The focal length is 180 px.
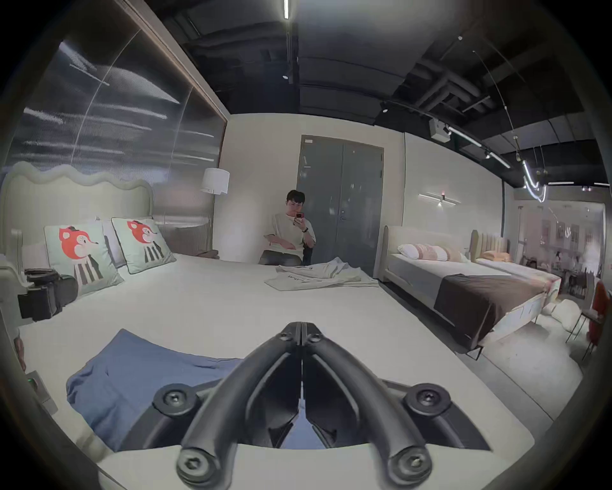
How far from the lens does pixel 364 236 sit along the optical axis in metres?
2.905

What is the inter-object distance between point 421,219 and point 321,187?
190.8 centimetres

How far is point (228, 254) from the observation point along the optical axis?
2.781 m

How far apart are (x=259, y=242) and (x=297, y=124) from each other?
81.90 inches

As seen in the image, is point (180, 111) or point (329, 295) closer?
point (329, 295)

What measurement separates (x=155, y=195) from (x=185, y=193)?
1.833 feet

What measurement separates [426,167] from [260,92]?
11.186ft

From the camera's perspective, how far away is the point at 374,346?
0.465m

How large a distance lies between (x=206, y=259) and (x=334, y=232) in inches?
80.38

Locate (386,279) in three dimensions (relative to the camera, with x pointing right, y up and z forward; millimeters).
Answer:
(1297, -547, 2713)

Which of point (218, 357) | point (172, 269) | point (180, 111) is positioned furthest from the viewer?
point (180, 111)

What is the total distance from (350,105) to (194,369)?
3.255 meters

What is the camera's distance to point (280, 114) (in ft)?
8.435

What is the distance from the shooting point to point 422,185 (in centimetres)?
277.2

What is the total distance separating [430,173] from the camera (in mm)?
2745

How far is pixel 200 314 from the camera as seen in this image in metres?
0.535

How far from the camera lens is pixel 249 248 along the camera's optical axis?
279.4cm

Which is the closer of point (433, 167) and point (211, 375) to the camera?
point (211, 375)

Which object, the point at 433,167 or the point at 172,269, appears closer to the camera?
the point at 172,269

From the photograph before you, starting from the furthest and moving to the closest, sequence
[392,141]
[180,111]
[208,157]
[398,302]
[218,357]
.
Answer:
[392,141], [208,157], [180,111], [398,302], [218,357]

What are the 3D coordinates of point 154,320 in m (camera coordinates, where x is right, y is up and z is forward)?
(-0.494, -0.242, 0.421)

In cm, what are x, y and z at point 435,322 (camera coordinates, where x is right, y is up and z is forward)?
(130.5, -77.2, 141.8)

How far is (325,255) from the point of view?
9.557 feet
